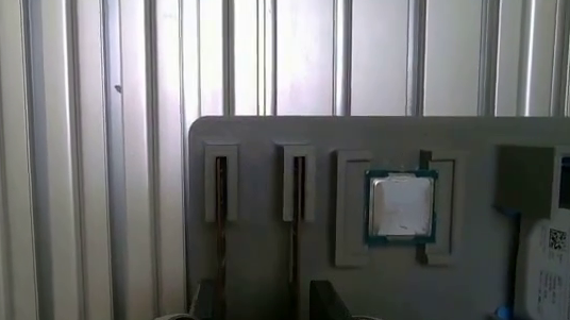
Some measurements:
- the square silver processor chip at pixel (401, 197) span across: 3 cm
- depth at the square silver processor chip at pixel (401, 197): 20 cm
